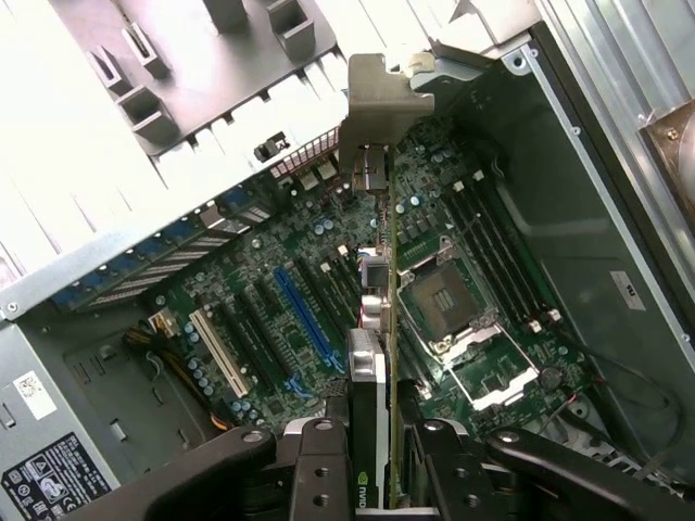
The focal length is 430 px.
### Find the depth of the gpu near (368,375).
about 13.5 centimeters

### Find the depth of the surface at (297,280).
about 38.5 centimeters

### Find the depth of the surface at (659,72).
about 41.4 centimeters

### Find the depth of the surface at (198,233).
about 27.5 centimeters

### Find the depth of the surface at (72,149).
about 39.4 centimeters

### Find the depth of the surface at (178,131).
about 39.3 centimeters

